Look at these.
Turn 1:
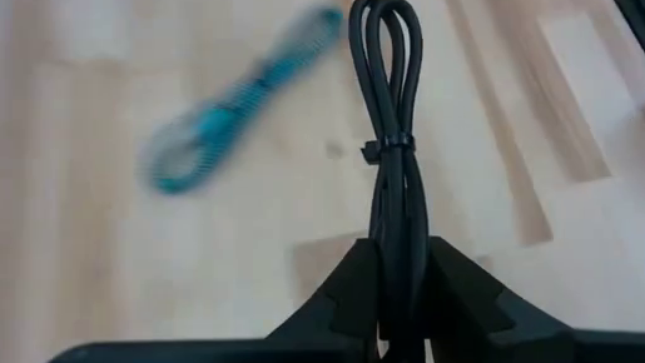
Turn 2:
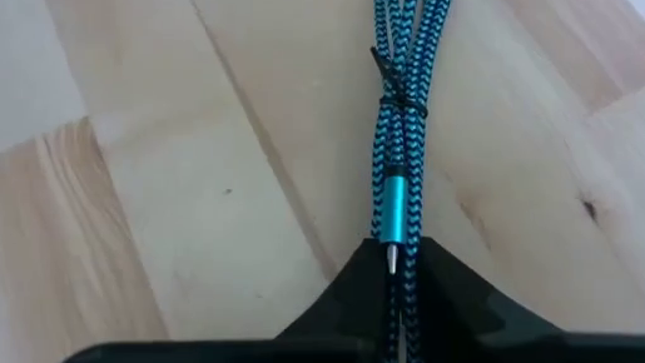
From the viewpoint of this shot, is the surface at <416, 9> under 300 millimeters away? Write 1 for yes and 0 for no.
1
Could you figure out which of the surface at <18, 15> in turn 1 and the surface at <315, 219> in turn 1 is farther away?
the surface at <18, 15> in turn 1
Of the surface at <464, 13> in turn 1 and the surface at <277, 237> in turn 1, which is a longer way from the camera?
the surface at <464, 13> in turn 1
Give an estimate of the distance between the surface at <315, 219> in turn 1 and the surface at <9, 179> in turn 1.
173 millimeters
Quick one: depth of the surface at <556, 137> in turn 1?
214 millimeters
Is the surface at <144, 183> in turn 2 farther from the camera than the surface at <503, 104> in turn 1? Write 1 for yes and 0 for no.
0
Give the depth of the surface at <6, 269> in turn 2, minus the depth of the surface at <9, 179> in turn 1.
-125 millimeters
